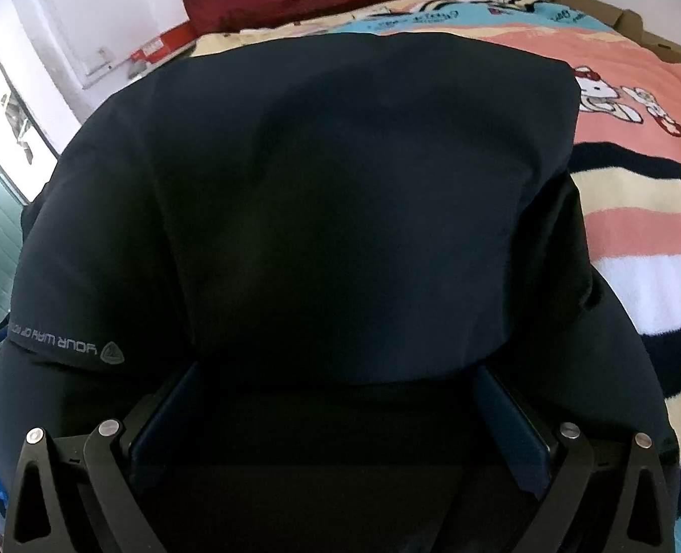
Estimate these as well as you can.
Operator: How far is the point at <341, 371> from me, looking through this camera? In centimeters, please. A rough figure will do.
Robot: Looks like 10 centimetres.
Operator: How far is the point at <257, 212> from me, looking through this camera? In centimeters, please. A rough figure will do.
Robot: Looks like 9 centimetres.
Operator: How far is the point at <92, 227> from me, looking through this camera? In centimeters, please. A rough figure will do.
Robot: Looks like 9 centimetres.
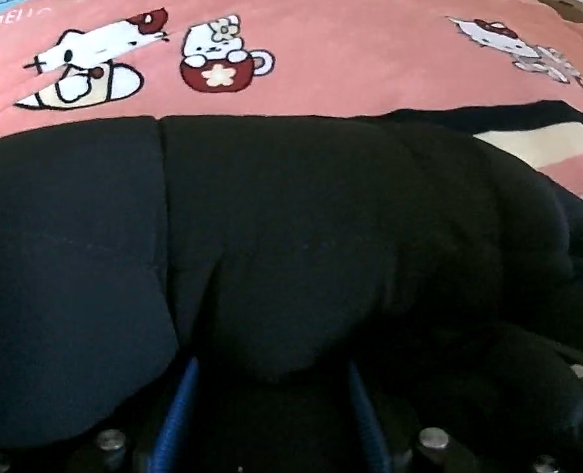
Operator: How far is the point at <497, 8> from me, looking through this camera? In centimeters, please. A rough figure will do.
Robot: Looks like 60 centimetres.
Operator: How far is the point at <388, 50> from me, looking through this camera? In centimeters, please. A rough figure will do.
Robot: Looks like 39 centimetres.
Operator: How far is the point at <71, 30> from me, looking through this camera? In centimeters, please. A rough figure will do.
Robot: Looks like 36 centimetres.
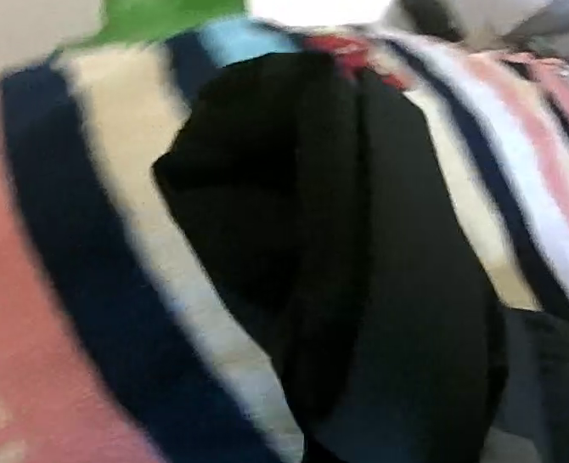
Operator: How far is the point at <109, 271> from me, looking through this camera? In centimeters, please. A rough figure will do.
Robot: Looks like 17 centimetres.
Operator: How far is the point at <244, 358> from me, looking through this camera? In centimeters, please. A rough figure will do.
Robot: Looks like 18 centimetres.
Operator: How far is the point at <154, 8> from me, looking through this camera? In centimeters, please. A rough figure will do.
Robot: Looks like 65 centimetres.
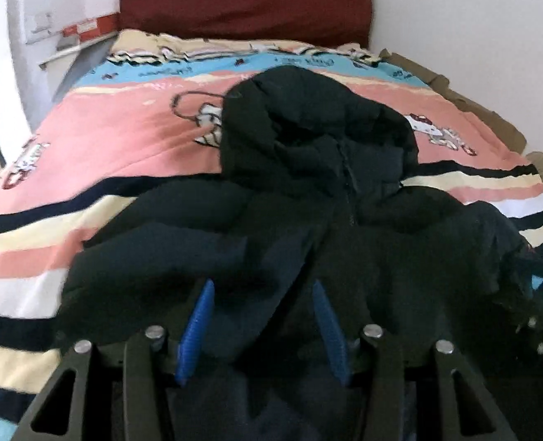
Operator: How far is the point at <440, 41> from me, looking through this camera? In centimeters, please. A rough figure will do.
Robot: Looks like 77 centimetres.
Operator: How far is the point at <49, 212> from me, looking through this camera? In centimeters, please. A rough figure will do.
Robot: Looks like 24 centimetres.
Operator: How far is the point at <409, 213> from me, looking through this camera? In centimeters, please. A rough figure will do.
Robot: Looks like 27 centimetres.
